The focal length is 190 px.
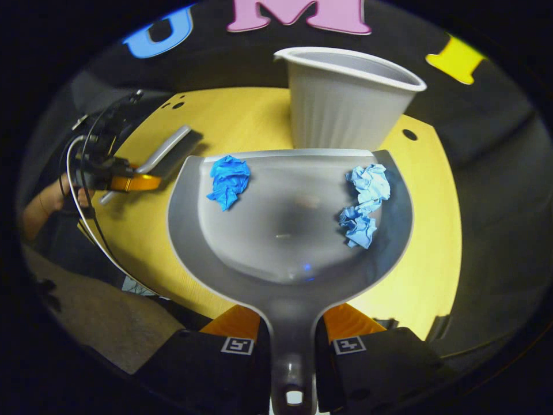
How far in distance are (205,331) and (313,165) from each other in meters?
0.186

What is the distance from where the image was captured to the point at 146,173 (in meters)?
0.228

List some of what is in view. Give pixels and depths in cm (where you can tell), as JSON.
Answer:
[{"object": "white ribbed garbage bin", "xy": [348, 104]}, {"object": "darker scrap", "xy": [228, 180], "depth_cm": 18.1}, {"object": "grey dustpan", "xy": [287, 271], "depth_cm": 15.2}, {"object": "paler scrap", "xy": [365, 202], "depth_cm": 15.6}, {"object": "broom", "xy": [167, 153]}]

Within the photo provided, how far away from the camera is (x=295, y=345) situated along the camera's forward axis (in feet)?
0.240

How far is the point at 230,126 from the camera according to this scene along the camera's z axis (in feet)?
1.089

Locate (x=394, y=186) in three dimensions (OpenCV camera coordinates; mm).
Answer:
(111, -23, 146)

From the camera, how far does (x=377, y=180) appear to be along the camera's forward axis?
0.155 m

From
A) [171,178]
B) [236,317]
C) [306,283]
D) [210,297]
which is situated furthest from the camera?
[171,178]

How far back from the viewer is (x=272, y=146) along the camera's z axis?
30.1 cm

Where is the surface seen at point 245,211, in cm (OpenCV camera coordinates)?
(-3.0, 0.5, 17.8)

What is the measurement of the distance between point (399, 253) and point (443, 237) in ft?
0.716

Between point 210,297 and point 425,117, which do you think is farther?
point 425,117

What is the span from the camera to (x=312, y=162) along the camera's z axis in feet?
0.600

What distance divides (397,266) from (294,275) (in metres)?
0.170

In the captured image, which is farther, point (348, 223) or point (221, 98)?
point (221, 98)

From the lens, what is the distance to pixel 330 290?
120 mm

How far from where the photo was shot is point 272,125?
0.323 metres

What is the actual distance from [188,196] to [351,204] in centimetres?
16.2
